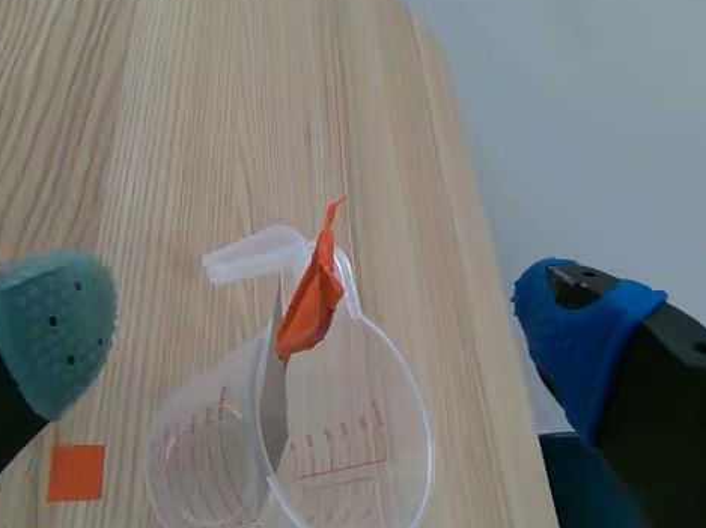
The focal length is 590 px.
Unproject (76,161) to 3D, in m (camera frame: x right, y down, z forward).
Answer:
(-0.129, -0.048, 0.277)

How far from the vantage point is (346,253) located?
0.41 meters

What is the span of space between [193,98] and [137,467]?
21.7 centimetres

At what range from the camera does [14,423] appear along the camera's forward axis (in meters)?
0.10

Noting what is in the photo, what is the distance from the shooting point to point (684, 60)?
0.82 m

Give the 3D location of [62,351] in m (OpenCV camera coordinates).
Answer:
(-0.051, 0.015, 0.105)

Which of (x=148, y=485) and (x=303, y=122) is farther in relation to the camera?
(x=303, y=122)

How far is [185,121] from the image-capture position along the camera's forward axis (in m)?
0.34

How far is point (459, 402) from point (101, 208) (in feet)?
0.94

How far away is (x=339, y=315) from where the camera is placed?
9.47 inches

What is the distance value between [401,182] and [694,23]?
58.2 centimetres

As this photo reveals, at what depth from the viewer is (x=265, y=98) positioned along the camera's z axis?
41.4cm

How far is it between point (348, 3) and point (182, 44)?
0.902 ft

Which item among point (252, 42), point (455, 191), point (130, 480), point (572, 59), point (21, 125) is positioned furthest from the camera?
point (572, 59)

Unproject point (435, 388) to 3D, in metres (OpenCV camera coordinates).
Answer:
(0.060, 0.090, 0.424)

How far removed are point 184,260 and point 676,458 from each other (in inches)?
10.16

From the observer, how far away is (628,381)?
0.09m

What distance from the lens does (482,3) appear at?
92.5cm

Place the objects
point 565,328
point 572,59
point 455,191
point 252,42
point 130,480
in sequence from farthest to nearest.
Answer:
point 572,59, point 455,191, point 252,42, point 130,480, point 565,328

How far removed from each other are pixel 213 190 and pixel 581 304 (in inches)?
10.61

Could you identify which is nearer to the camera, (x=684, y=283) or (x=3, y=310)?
(x=3, y=310)

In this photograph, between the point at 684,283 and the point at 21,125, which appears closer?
the point at 21,125

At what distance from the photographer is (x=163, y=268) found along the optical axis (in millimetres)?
289
